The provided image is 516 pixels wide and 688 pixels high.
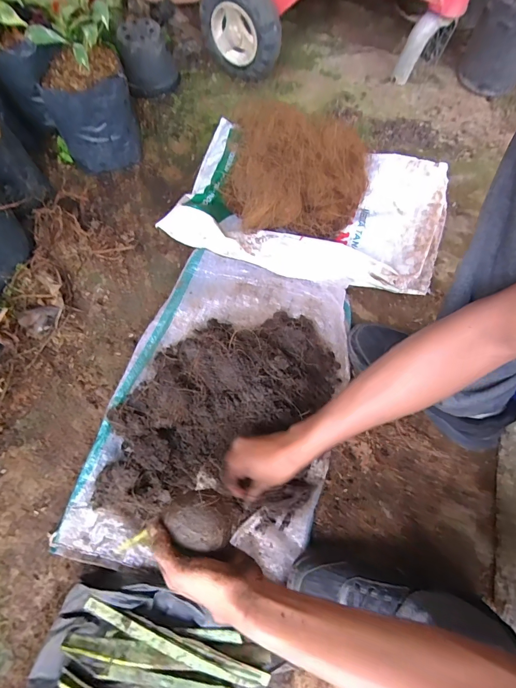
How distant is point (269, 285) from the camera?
0.627 metres

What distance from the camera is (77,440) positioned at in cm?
53.7

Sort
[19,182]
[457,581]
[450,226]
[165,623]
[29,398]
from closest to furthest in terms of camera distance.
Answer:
[165,623] → [457,581] → [29,398] → [19,182] → [450,226]

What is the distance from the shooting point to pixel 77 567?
481 millimetres

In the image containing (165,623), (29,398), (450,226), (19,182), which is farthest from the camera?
(450,226)

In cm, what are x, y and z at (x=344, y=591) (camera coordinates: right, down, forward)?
(10.3, 29.5, 42.3)

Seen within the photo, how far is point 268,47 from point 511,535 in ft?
3.097

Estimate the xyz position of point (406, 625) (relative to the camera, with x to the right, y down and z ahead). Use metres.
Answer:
(0.122, 0.230, 0.291)

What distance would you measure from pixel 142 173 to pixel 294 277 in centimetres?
38.1

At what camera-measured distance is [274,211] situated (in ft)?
1.812

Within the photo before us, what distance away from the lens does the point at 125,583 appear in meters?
0.445

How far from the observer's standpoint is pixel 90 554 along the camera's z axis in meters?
0.475

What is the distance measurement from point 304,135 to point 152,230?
1.037ft

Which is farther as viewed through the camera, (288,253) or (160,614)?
(288,253)

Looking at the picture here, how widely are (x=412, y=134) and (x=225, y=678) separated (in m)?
0.992

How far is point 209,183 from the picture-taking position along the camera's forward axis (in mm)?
678

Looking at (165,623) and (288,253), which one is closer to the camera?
(165,623)

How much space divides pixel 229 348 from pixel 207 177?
1.192 ft

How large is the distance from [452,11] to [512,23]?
0.377 feet

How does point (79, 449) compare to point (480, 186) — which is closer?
point (79, 449)

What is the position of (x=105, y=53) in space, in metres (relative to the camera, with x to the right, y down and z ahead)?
(-0.270, -0.515, 0.631)

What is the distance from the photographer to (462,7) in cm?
71.7

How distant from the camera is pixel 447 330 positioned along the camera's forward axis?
329 millimetres
